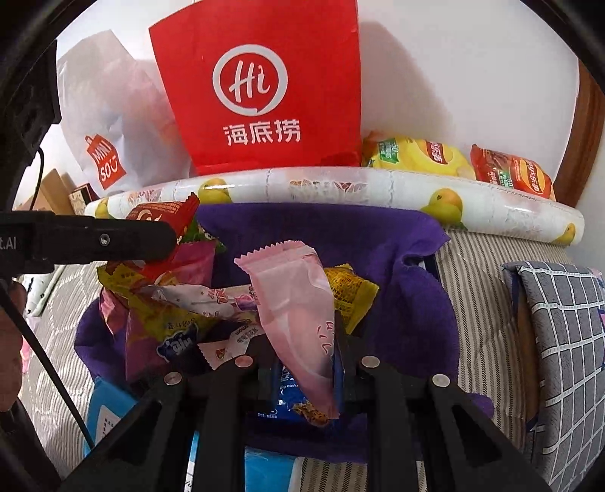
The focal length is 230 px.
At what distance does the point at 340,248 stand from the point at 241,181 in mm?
125

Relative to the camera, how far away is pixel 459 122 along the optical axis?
0.884 feet

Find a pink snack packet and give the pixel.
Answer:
(298,302)

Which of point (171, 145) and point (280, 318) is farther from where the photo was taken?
point (171, 145)

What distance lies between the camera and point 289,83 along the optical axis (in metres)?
0.18

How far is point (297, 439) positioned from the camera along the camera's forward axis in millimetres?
110

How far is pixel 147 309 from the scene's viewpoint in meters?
0.12

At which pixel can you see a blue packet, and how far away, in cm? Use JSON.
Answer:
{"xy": [287, 394], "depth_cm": 13.4}

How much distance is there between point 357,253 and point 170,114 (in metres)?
0.33

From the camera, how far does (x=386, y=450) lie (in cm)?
4.0

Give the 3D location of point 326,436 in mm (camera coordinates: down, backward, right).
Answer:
(111, -115, 12)

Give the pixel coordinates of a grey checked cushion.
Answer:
(563,321)

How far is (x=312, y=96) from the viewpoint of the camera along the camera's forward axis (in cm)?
19.2

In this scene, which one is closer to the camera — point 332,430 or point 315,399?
point 315,399

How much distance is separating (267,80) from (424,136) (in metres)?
0.26

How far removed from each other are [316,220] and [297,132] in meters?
0.10

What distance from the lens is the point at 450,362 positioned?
0.12m

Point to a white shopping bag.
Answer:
[113, 124]

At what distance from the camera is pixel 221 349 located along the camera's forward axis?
0.471ft

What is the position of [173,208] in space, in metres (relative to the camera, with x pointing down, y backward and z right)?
(-0.028, -0.113, -0.075)
